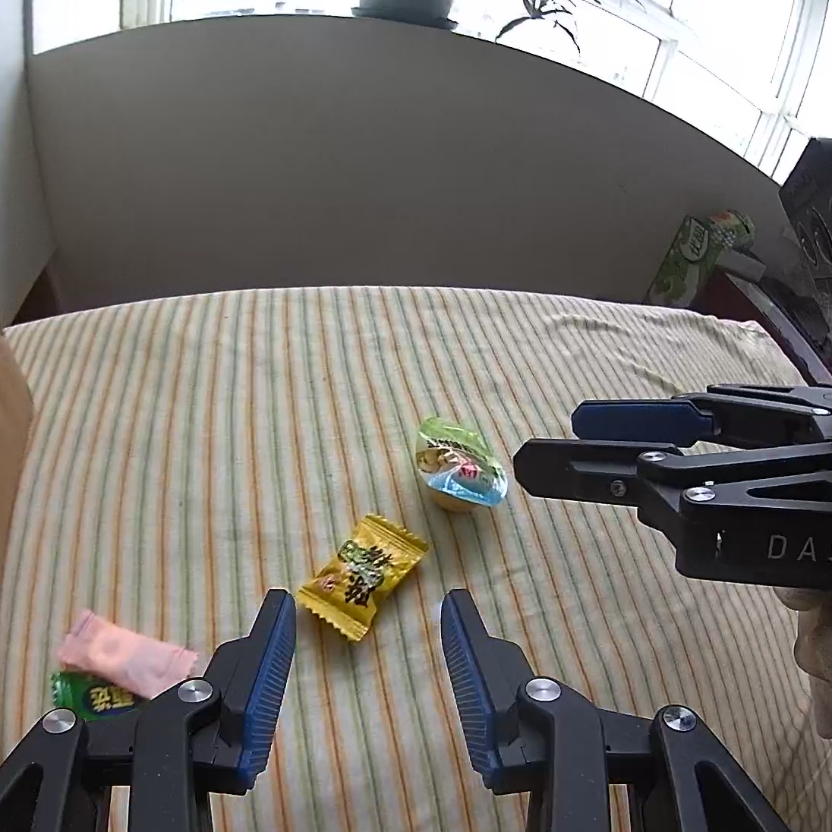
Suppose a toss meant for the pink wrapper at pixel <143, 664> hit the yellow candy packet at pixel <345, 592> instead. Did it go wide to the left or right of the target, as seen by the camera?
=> right
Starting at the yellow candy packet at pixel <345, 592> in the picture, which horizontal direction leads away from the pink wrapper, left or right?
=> right
